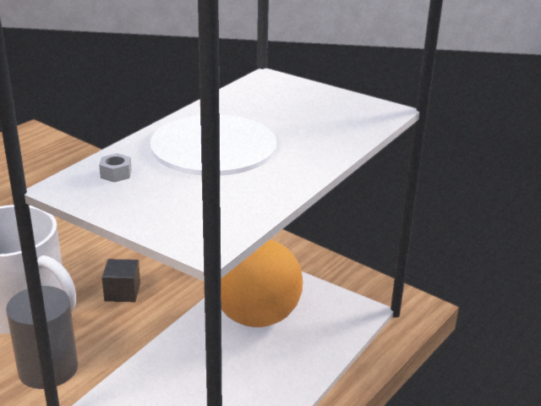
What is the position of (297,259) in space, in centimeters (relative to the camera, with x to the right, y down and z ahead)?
(2.8, 5.7, 80.7)

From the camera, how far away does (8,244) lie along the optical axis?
742mm

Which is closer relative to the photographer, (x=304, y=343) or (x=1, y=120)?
(x=1, y=120)

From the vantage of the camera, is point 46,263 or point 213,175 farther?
point 46,263

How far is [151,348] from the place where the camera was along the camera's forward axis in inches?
26.63

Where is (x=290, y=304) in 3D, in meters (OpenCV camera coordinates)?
(0.017, 0.087, 0.677)

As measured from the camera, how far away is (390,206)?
2.549 m

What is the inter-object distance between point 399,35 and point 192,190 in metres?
3.474

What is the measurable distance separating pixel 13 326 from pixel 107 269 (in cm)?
13.4

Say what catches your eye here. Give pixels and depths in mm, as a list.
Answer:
- cylinder [57, 331]: 619 mm
- cube [121, 280]: 726 mm

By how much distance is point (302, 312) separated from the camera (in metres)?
0.723

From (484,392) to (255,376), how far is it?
132.6 cm

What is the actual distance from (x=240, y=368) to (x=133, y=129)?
7.939 ft

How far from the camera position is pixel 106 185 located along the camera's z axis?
51.3cm

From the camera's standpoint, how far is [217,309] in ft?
1.438

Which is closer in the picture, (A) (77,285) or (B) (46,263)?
(B) (46,263)

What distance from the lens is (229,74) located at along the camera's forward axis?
11.454 ft

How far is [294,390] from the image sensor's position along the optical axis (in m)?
0.637
